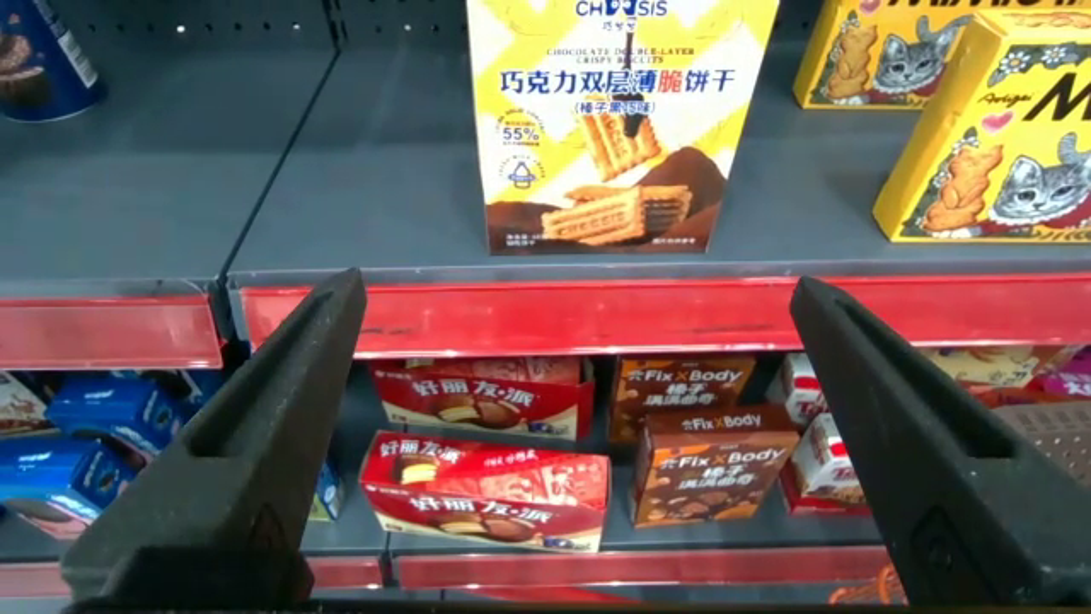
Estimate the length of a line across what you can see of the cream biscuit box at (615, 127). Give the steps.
Physical size: about 11.4 cm
Edge pixels: (476, 127), (742, 127)
Size in pixels = 742 - 476 = 266 px
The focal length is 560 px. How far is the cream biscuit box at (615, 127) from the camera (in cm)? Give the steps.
Depth = focal length * physical size / size in pixels = 560 * 11.4 / 266 = 24.0 cm
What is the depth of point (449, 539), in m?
0.574
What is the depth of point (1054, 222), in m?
0.292
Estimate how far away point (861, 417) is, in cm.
9.5
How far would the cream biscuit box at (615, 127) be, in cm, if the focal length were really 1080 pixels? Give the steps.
Depth = focal length * physical size / size in pixels = 1080 * 11.4 / 266 = 46.3 cm
